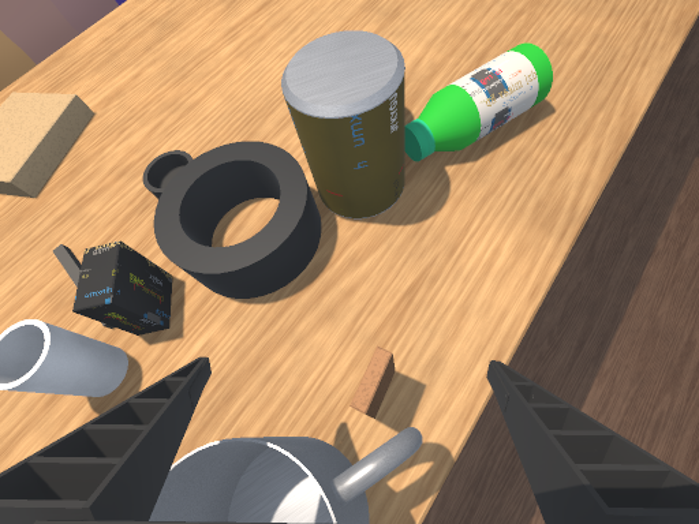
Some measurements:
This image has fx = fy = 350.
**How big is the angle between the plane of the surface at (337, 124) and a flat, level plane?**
90°

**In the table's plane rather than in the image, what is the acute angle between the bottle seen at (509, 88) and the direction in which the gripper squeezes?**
33°

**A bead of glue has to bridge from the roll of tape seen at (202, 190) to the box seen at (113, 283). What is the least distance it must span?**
0.7 inches

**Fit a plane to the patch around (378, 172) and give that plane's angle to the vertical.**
0°

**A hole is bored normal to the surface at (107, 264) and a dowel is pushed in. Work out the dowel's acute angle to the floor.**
90°

